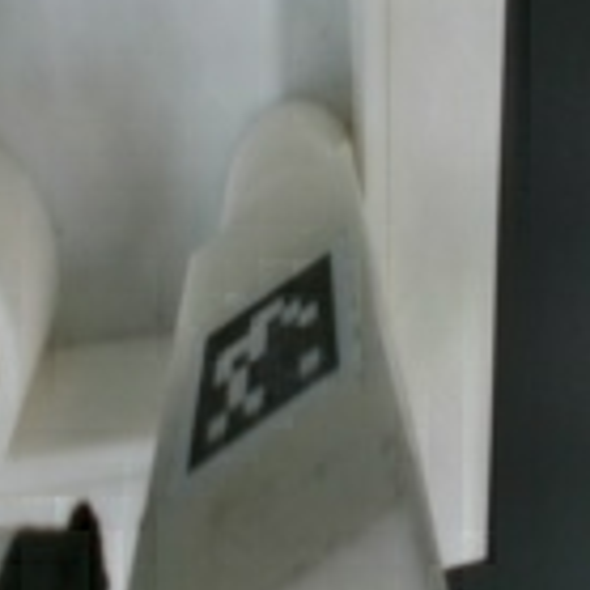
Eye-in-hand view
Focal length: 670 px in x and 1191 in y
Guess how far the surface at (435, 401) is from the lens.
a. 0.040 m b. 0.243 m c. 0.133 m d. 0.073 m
c. 0.133 m
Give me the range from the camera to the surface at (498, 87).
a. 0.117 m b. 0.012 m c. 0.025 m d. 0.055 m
a. 0.117 m
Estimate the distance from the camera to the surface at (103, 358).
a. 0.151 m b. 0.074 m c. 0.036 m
a. 0.151 m
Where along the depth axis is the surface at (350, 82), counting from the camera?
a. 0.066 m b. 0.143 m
b. 0.143 m
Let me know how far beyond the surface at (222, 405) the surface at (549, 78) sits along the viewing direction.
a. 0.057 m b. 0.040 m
a. 0.057 m
